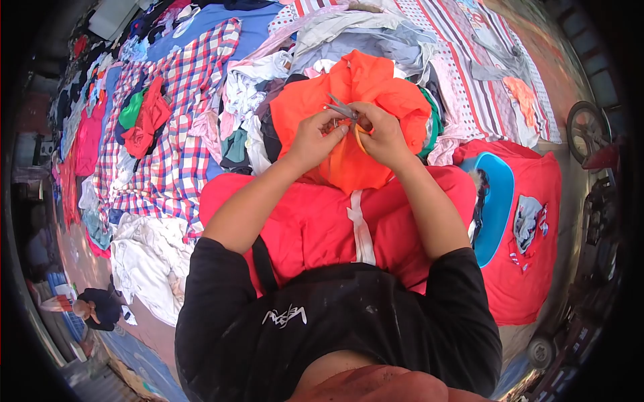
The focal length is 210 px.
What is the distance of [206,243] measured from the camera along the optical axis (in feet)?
1.094

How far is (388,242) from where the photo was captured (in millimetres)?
450

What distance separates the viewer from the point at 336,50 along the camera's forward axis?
70.0cm

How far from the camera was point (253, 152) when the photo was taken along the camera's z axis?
2.515 ft

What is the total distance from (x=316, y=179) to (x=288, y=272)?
31.9 cm

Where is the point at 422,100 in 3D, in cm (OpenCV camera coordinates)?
(30.7, -26.6, 50.4)

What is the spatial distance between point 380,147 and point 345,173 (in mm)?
154

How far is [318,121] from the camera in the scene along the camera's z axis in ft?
1.143

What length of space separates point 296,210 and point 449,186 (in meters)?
0.381

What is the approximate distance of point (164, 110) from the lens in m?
0.916

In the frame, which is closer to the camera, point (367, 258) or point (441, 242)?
point (441, 242)

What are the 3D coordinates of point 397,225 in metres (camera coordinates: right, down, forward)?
(0.185, 0.080, 0.449)

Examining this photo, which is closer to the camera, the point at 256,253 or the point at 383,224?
the point at 256,253

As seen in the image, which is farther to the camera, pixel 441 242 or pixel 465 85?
pixel 465 85

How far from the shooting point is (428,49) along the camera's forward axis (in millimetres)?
565

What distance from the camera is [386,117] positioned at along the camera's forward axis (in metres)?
0.312

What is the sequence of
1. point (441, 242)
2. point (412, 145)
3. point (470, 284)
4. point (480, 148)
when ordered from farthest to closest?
1. point (480, 148)
2. point (412, 145)
3. point (441, 242)
4. point (470, 284)

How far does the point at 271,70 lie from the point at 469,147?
3.091 ft

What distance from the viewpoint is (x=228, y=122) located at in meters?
0.820

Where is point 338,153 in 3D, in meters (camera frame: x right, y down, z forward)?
(0.044, -0.078, 0.425)

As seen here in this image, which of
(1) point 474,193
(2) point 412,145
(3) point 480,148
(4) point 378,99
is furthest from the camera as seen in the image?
(3) point 480,148

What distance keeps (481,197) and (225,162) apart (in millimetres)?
1140

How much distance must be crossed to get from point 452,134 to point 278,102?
69.5 cm
